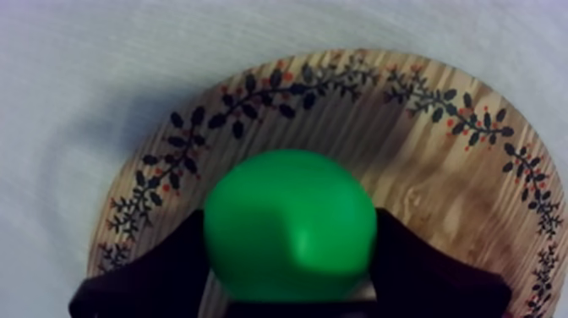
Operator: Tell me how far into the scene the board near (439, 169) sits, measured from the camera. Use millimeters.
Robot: About 162mm.
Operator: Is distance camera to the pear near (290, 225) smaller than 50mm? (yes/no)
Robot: No.
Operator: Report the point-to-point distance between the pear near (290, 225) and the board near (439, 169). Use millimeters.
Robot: About 101mm.
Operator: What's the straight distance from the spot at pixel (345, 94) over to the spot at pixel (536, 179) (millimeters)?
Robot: About 134mm.
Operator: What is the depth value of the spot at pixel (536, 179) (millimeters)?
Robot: About 158mm.
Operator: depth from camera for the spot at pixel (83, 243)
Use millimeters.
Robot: About 170mm.
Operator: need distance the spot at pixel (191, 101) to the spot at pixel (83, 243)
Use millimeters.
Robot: About 114mm.
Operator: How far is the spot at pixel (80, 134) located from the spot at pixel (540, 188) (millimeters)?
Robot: About 281mm.
